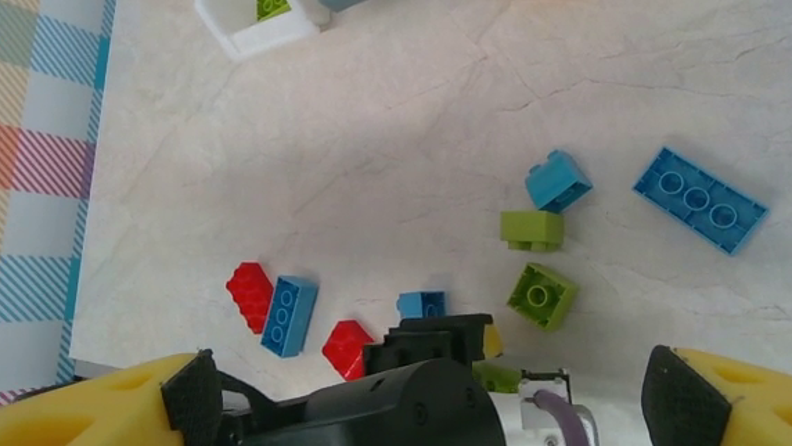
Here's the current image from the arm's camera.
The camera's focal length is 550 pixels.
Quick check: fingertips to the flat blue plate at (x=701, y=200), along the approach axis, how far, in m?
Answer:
0.195 m.
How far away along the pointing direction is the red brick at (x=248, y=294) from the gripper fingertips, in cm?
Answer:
33.4 cm along the approach axis.
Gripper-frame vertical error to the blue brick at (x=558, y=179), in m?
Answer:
Go 0.081 m down.
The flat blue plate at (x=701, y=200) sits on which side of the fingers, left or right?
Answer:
The flat blue plate at (x=701, y=200)? right.
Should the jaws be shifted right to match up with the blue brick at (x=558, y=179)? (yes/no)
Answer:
yes
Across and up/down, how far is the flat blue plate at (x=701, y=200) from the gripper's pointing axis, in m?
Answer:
Go 0.153 m right and 0.073 m down.
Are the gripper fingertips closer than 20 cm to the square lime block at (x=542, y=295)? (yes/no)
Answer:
no
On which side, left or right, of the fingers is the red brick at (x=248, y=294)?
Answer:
The answer is left.
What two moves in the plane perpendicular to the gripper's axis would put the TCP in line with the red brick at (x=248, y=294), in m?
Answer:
It's 0.163 m left and 0.250 m down in the gripper's frame.
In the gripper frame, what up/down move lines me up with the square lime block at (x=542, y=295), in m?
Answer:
Go 0.153 m down.
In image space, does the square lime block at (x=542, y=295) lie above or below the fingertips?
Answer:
The square lime block at (x=542, y=295) appears above the fingertips in the image.
